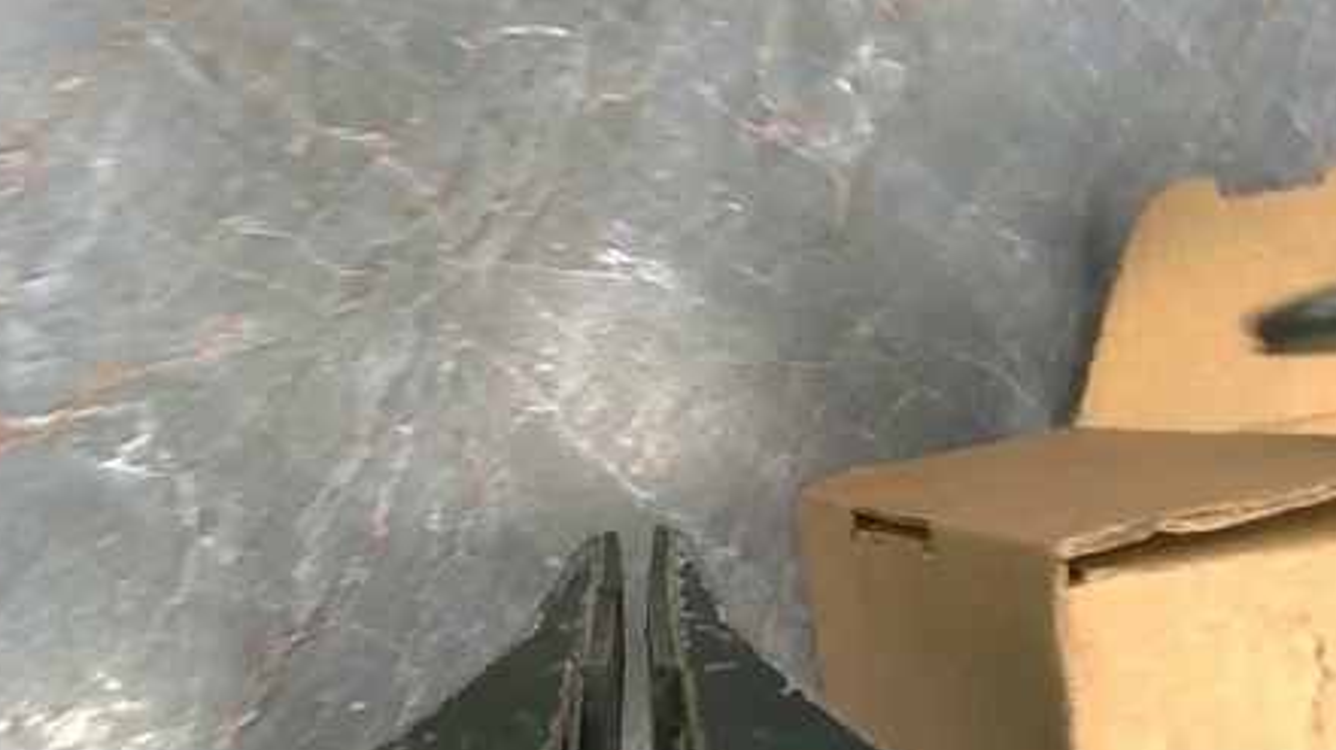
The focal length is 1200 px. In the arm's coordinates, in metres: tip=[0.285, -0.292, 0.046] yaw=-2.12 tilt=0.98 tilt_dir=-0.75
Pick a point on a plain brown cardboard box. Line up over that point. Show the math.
Plain brown cardboard box: at (1276, 593)
Spot straight below the gripper: (631, 568)
Error right in the picture ≈ 0.045 m
Error up in the picture ≈ -0.001 m
Picture right, in the arm's axes = (cos(yaw), sin(yaw)) = (cos(-2.12), sin(-2.12)) = (-0.522, -0.853)
Picture up, in the arm's axes = (-sin(yaw), cos(yaw)) = (0.853, -0.522)
Move = error right · picture right + error up · picture up = 0.045 · (-0.522, -0.853) + (-0.001) · (0.853, -0.522) = (-0.024, -0.038) m
Goal = tip + move = (0.285, -0.292) + (-0.024, -0.038) = (0.261, -0.330) m
Distance to move = √((-0.024)² + (-0.038)²) = 0.045 m
Lined up already (within 0.02 m)? 0.045 ≥ 0.02, so no
